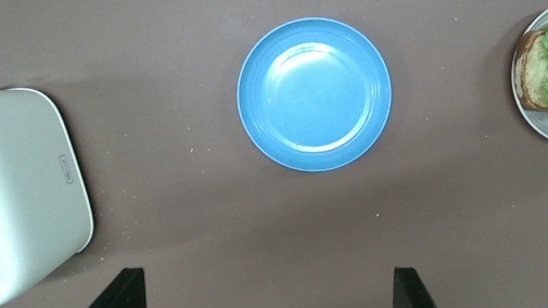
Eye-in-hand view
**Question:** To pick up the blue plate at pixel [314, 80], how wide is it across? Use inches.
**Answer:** Approximately 7.8 in.

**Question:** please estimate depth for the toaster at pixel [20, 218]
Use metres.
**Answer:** Roughly 0.424 m from the viewpoint.

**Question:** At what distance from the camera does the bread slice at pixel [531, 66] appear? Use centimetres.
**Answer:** That's 52.0 cm.

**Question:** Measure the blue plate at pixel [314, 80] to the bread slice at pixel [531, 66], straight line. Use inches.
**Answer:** About 10.7 in, straight-line.

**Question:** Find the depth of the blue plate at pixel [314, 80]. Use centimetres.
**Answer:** Its depth is about 55.3 cm.

